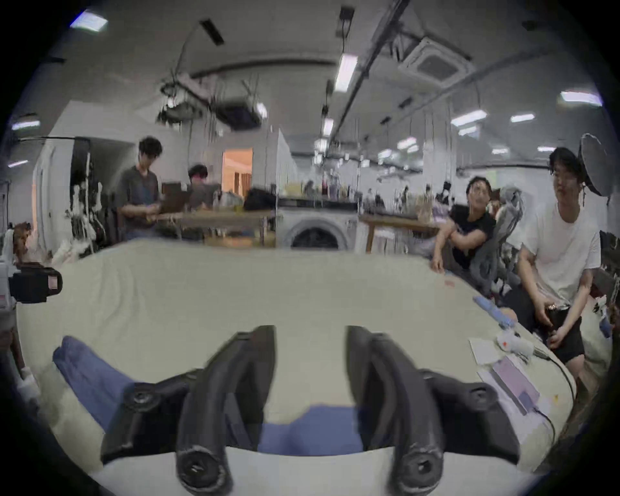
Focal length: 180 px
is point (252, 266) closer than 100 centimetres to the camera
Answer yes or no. Yes.
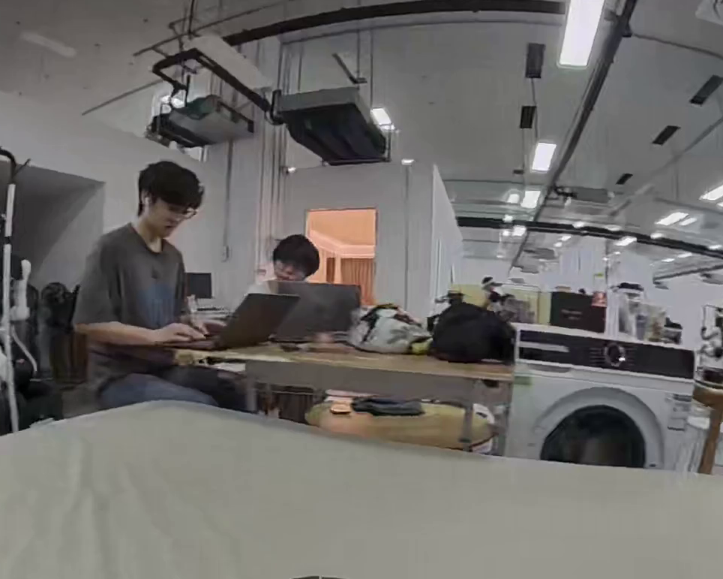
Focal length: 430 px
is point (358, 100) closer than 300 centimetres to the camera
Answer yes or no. No.
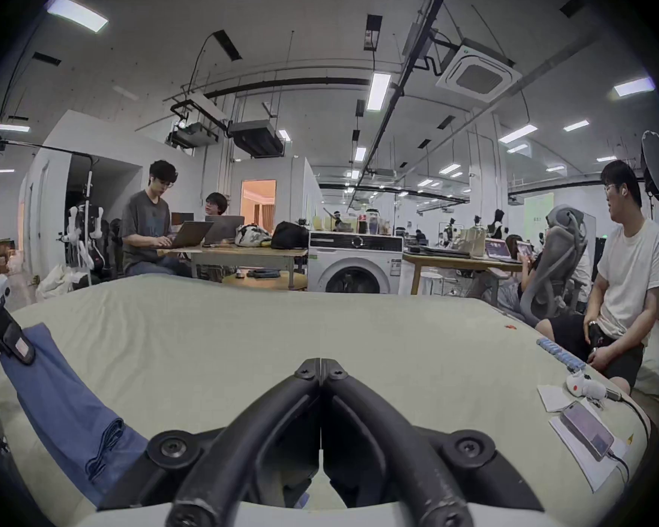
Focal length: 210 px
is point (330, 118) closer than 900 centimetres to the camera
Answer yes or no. Yes.
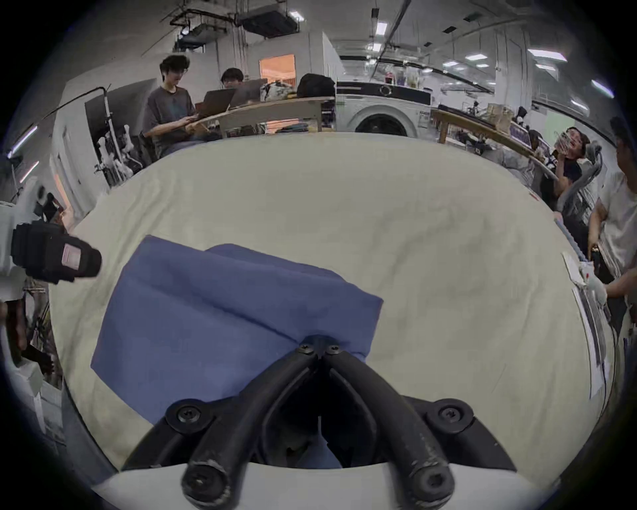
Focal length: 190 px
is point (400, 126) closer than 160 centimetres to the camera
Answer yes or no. Yes.
